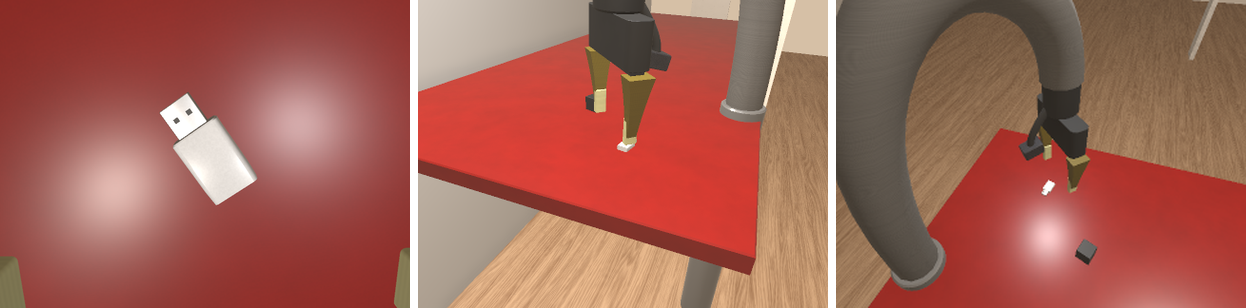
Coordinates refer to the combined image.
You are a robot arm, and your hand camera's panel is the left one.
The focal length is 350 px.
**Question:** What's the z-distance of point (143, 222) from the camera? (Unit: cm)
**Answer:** 13.9 cm

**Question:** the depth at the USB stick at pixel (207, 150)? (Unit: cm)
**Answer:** 12.2 cm

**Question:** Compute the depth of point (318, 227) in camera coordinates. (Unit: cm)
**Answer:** 13.6 cm

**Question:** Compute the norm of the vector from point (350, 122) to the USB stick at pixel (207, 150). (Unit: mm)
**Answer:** 52 mm

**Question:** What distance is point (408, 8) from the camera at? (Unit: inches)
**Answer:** 4.6 in

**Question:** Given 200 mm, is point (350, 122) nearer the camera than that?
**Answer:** yes

